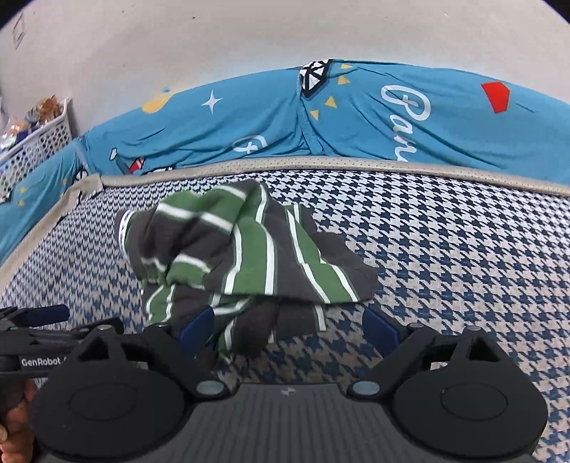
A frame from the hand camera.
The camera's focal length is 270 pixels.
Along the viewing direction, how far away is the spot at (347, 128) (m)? 0.396 metres
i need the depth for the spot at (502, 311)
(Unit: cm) 18.9 centimetres
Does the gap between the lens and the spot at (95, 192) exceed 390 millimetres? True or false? true
